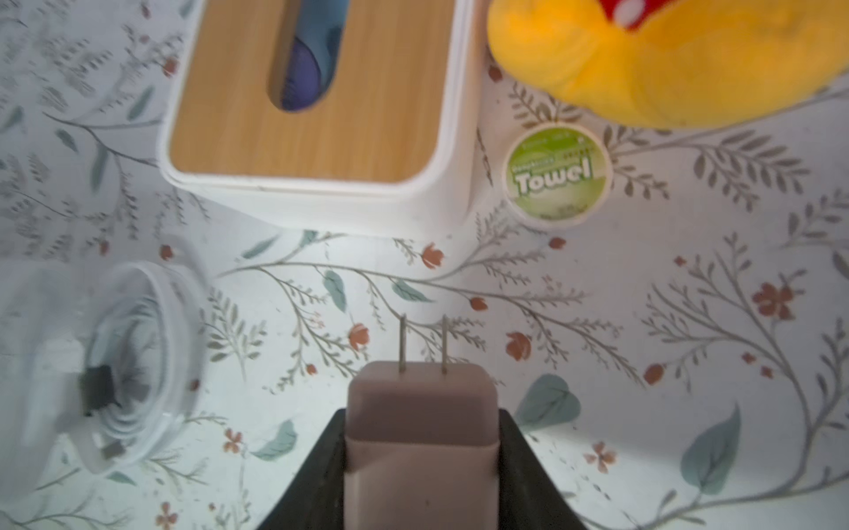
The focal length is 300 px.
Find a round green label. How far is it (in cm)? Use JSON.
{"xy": [558, 170], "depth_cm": 13.2}
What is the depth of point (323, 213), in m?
0.12
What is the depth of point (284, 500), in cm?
6.2
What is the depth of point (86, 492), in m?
0.18
